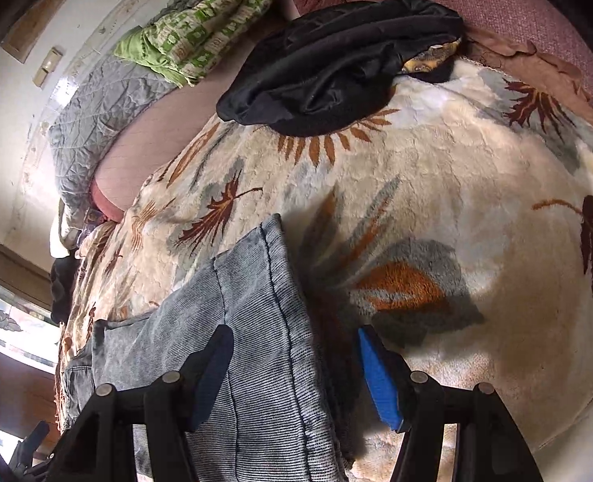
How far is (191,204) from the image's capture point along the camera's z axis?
0.314 meters

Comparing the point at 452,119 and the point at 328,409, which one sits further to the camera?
the point at 452,119

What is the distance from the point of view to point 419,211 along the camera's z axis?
132 millimetres

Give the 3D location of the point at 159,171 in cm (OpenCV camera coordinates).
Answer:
(-35.8, -19.1, 55.7)

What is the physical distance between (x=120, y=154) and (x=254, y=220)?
62.7 centimetres

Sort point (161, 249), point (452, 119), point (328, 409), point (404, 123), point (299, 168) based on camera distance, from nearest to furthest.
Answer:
point (328, 409) → point (452, 119) → point (404, 123) → point (299, 168) → point (161, 249)

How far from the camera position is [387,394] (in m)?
0.067

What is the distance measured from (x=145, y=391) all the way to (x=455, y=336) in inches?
5.11

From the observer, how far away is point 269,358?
119 mm

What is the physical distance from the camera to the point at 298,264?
6.38 inches

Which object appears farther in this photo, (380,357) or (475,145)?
(475,145)

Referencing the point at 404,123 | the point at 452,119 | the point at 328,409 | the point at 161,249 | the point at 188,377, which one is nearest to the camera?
the point at 188,377

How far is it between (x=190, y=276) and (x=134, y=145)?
1.828 ft

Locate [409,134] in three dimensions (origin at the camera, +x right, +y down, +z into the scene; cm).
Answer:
(9.1, -8.9, 17.1)

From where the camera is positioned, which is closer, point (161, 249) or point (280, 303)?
point (280, 303)

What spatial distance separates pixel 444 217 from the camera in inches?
4.78

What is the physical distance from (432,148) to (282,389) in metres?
0.184

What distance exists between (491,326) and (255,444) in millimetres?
133

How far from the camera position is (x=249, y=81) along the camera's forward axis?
1.000 feet

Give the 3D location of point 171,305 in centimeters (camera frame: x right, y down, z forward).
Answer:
(-11.2, 5.6, 19.3)

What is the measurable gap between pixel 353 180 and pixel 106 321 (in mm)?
447

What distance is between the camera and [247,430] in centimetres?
10.3

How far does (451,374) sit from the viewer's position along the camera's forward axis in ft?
0.275
